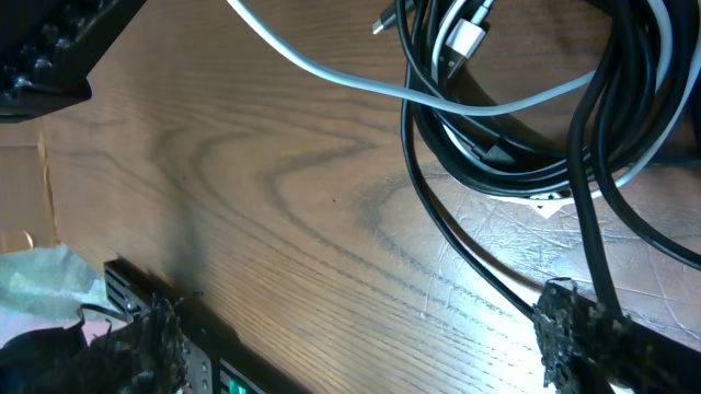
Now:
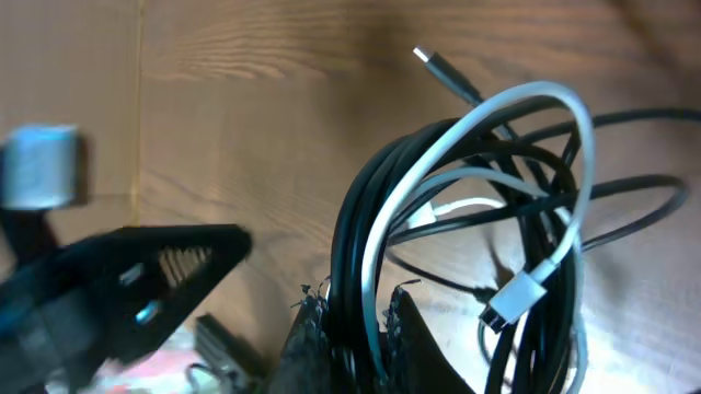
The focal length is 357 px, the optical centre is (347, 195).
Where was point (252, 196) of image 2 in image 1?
[138, 100]
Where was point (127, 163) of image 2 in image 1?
hidden
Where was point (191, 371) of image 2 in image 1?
[96, 318]
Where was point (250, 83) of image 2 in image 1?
out of view
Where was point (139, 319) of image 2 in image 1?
out of view
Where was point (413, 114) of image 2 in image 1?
out of view
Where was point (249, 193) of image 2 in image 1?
[135, 98]
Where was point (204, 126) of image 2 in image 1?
hidden
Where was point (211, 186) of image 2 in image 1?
[103, 106]
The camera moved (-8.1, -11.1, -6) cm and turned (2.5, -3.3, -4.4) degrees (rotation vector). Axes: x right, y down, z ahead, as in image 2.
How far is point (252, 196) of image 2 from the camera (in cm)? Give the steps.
In image 1: (138, 100)
Lens distortion: small
Without the rotation = (138, 100) rotated by (-2.5, 3.3, 4.4) degrees = (174, 105)
Parallax in y = 105 - 196 = -91 px
Pixels from centre = 105 - 195 = -90 px
Depth = (focal length * move down - pixels from centre * move ahead) / parallax = (357 * (-11.1) - (-90) * (-6)) / (-91) = (-3962.7 - 540) / (-91) = -4502.7 / (-91) = 49.5 cm
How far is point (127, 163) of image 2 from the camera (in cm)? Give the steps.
In image 1: hidden, so can't triangulate
Estimated depth: about 79.3 cm
